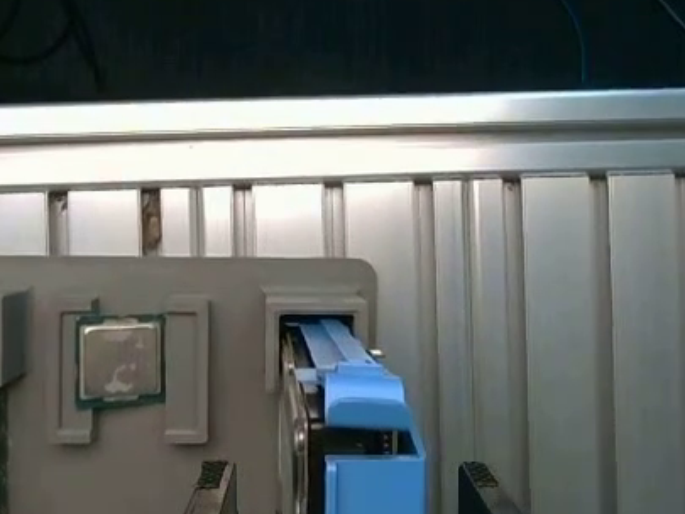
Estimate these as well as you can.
[request] Given the point at (124,320) and the disk at (366,396), return the one closer to the camera.
[reply] The disk at (366,396)
[request] Depth of the processor chip at (120,360) from the viewer (cm)?
[reply] 27.2 centimeters
[request] Straight-line distance, the point at (640,470) to the disk at (366,396) (cm)?
[reply] 23.1 centimeters
[request] depth of the grey tray at (229,288)
Report lengths in cm.
[reply] 28.4 centimeters
[request] Please determine how far apart the grey tray at (229,288) and the processor chip at (120,360) are. Report lengths in cm.
[reply] 5.3 centimeters
[request] Depth ordering question: the point at (161,85) in front of the point at (100,423) relative to the camera? Reply YES or NO.
[reply] NO
[request] Give the depth of the point at (668,180) relative to the camera. Report lengths in cm.
[reply] 30.9 centimeters
[request] please estimate depth for the point at (443,283)
Report lengths in cm.
[reply] 30.1 centimeters
